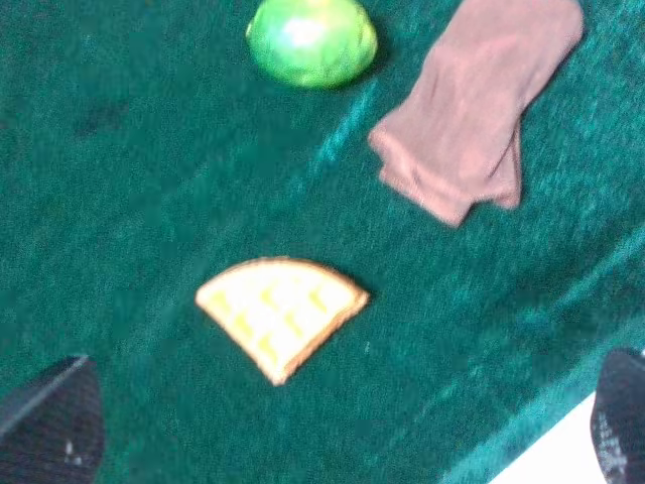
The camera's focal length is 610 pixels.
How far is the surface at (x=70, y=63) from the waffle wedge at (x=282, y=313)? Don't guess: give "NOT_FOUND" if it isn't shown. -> approximately 0.247 m
